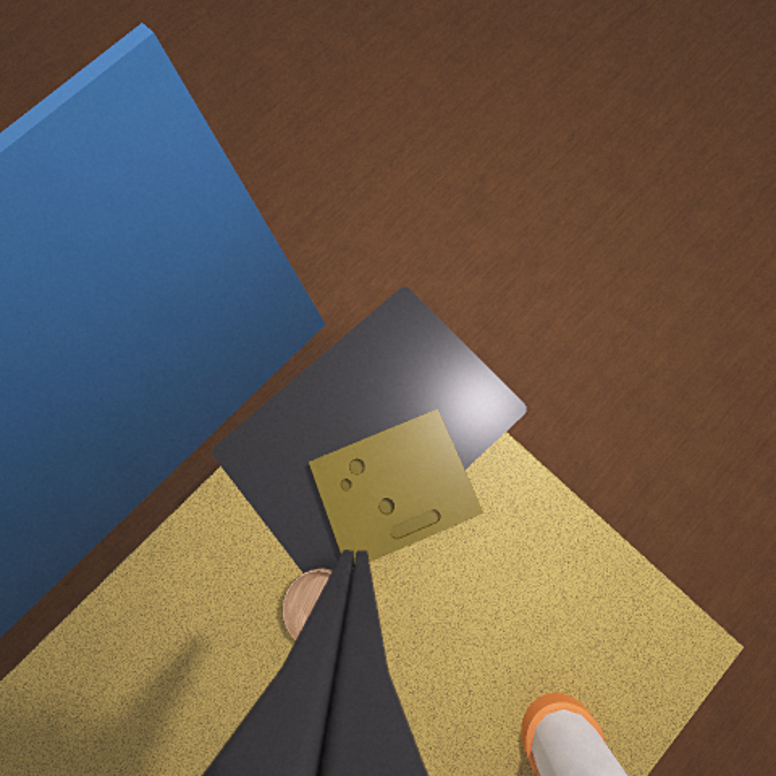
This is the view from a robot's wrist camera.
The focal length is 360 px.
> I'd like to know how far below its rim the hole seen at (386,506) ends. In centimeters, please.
1.3
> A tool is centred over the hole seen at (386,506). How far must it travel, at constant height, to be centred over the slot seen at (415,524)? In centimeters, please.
4.2
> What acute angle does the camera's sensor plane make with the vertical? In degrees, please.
79
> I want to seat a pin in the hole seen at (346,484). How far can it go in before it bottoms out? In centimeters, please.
1.0
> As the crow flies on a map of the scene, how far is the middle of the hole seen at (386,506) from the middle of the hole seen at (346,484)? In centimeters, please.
5.9
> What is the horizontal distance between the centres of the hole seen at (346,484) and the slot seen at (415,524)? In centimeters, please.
10.1
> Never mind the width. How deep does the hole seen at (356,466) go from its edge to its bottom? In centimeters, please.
1.0
